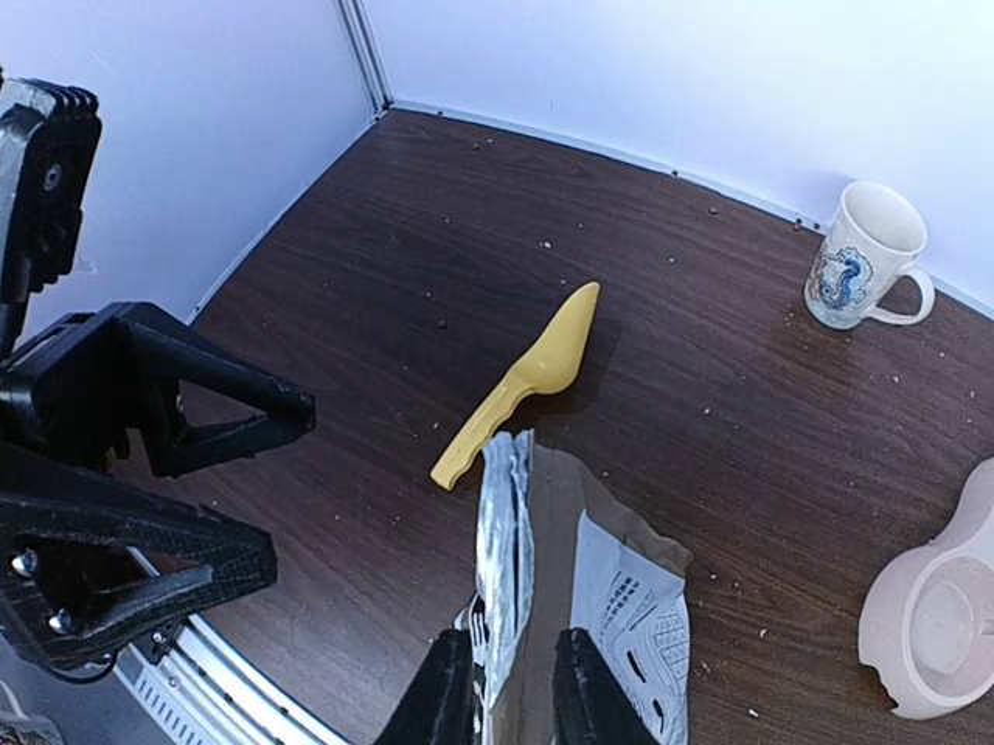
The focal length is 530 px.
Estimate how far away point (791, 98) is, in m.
0.464
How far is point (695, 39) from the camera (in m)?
0.472
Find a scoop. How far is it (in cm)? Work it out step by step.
Pixel: (547, 368)
Opposite edges: (448, 488), (594, 310)
Size in pixels = √((594 - 448)² + (488 - 310)²) = 230 px
Physical size ≈ 20.4 cm
Distance = focal length · physical size / size in pixels = 530 · 20.4 / 230 = 47.0 cm
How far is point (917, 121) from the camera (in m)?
0.390
